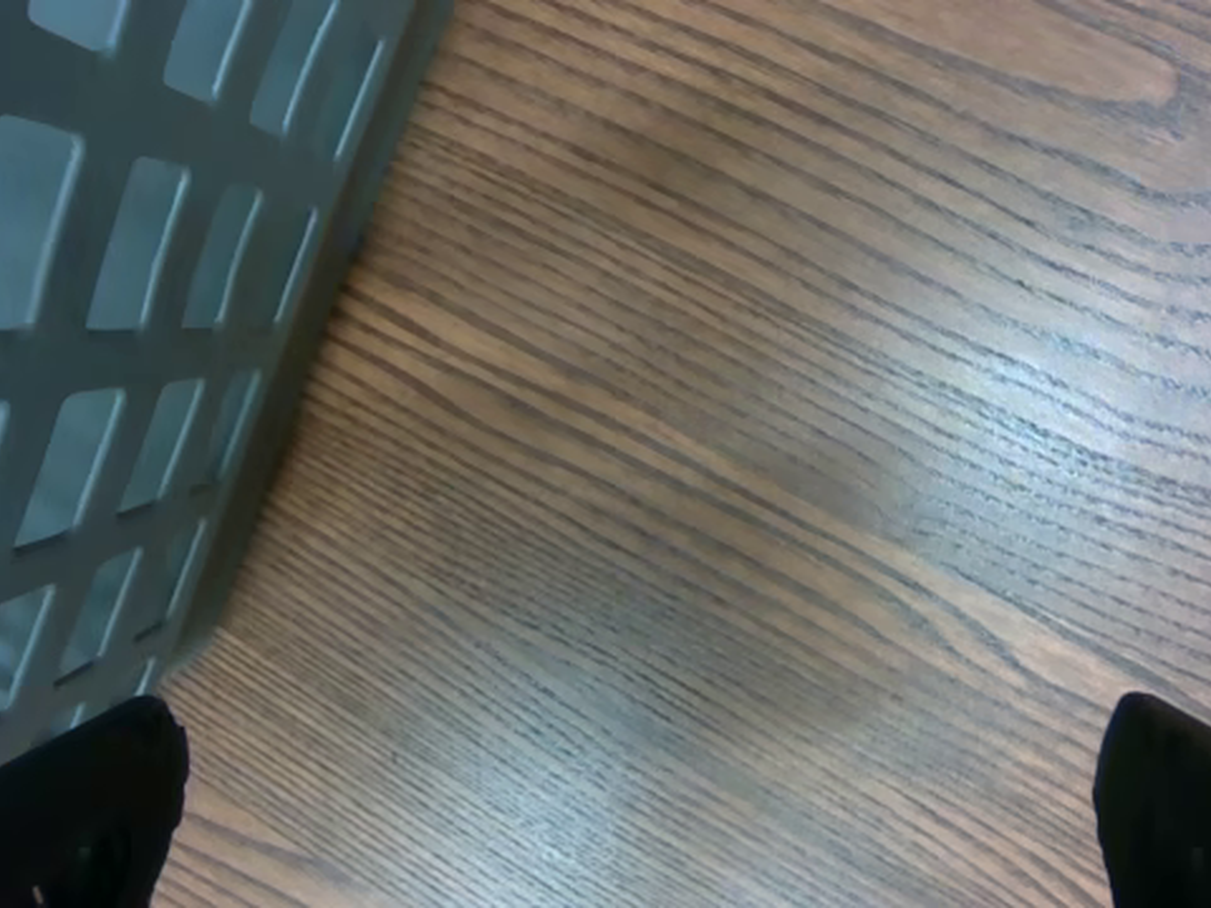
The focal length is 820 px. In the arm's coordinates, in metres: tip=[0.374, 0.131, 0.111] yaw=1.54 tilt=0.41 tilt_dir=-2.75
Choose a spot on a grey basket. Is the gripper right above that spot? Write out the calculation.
Grey basket: pixel (97, 162)
Where the gripper would land: (697, 549)
Offset right in the image ≈ -0.083 m
Offset up in the image ≈ 0.075 m
Image right, in the arm's axes = (cos(yaw), sin(yaw)) = (cos(1.54), sin(1.54)) = (0.031, 1.000)
Image up, in the arm's axes = (-sin(yaw), cos(yaw)) = (-1.000, 0.031)
Move = offset right × image right + offset up × image up = -0.083 × (0.031, 1.000) + 0.075 × (-1.000, 0.031) = (-0.078, -0.081) m
Goal = tip + move = (0.374, 0.131) + (-0.078, -0.081) = (0.296, 0.050) m
Distance to move = √((-0.078)² + (-0.081)²) = 0.112 m
Lined up (within 0.02 m)? 0.112 ≥ 0.02, so no
